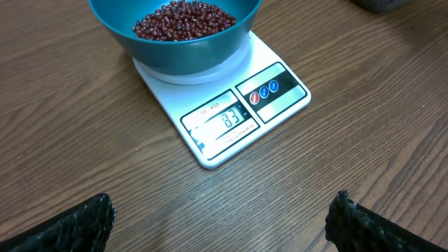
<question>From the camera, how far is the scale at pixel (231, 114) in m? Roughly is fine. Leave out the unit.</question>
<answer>0.25</answer>
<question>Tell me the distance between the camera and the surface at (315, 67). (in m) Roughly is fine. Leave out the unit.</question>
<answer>0.30</answer>
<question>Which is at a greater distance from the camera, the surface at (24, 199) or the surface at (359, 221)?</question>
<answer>surface at (24, 199)</answer>
